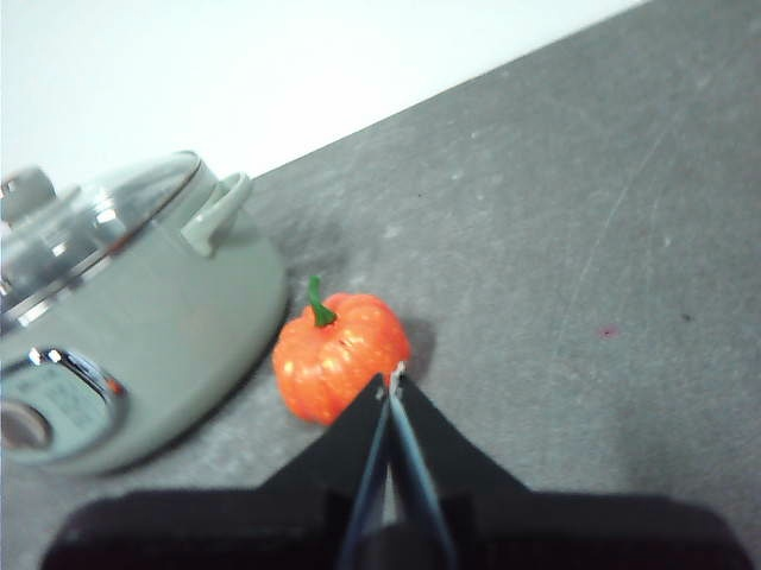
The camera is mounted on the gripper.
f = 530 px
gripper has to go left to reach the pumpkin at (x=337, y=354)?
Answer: yes
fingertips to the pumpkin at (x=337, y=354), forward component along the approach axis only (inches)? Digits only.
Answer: 5.7
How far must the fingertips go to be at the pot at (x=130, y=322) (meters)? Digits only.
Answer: 0.253
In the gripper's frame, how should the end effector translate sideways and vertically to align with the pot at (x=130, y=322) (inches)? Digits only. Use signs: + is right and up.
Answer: (-6.2, -2.7)
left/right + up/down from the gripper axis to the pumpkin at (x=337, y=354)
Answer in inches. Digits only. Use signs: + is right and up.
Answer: (-1.1, -2.8)
